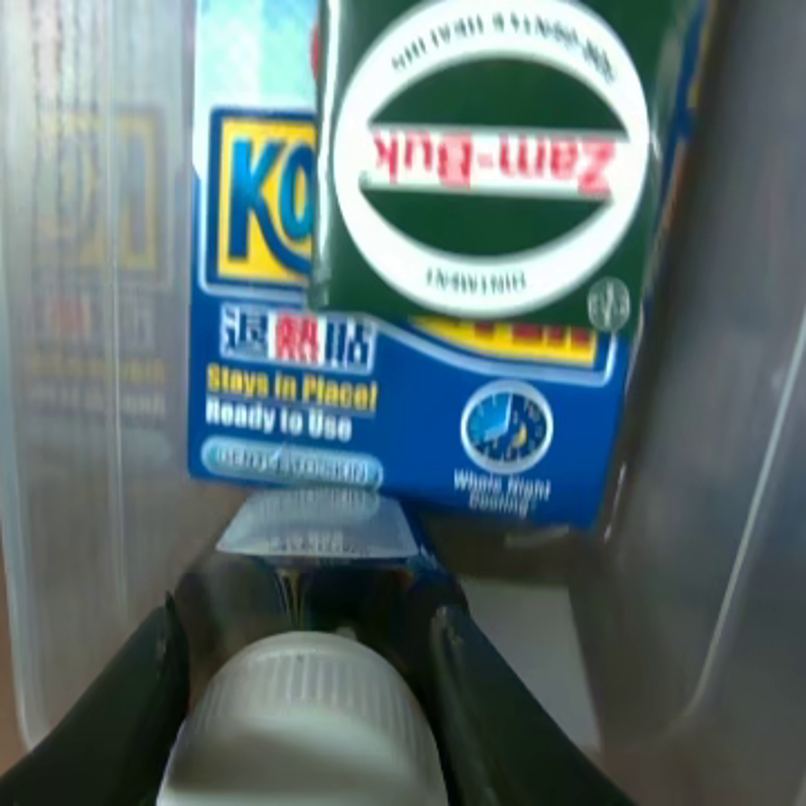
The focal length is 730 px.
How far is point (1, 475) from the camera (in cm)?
23.7
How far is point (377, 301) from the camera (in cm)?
14.3
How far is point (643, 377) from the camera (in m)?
0.192
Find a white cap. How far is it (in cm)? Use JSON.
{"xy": [305, 730], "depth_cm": 6.9}
